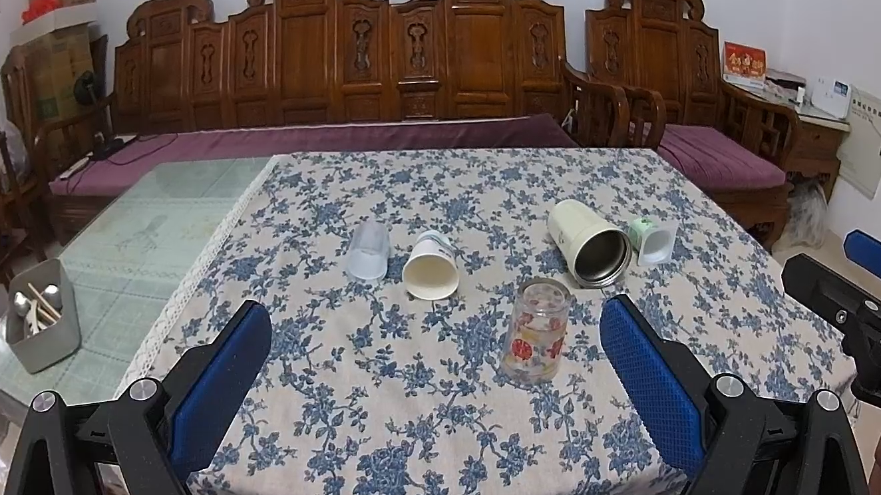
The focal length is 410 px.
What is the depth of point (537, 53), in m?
1.534
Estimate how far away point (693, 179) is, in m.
1.079
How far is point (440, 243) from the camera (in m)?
0.538
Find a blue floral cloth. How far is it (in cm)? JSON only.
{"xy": [383, 422], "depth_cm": 34.8}
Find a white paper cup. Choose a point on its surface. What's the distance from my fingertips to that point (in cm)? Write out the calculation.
Where the fingertips would meet: at (435, 293), depth ≈ 13.1 cm
White paper cup: at (431, 275), depth ≈ 50.4 cm
Forward = object depth - fingertip depth = 50.4 - 13.1 = 37.3 cm
Right of the fingertips ≈ -0.6 cm
Down from the fingertips ≈ 7.7 cm
Distance = sqrt(forward^2 + right^2 + down^2) = sqrt(37.3^2 + (-0.6)^2 + 7.7^2) = 38.1 cm
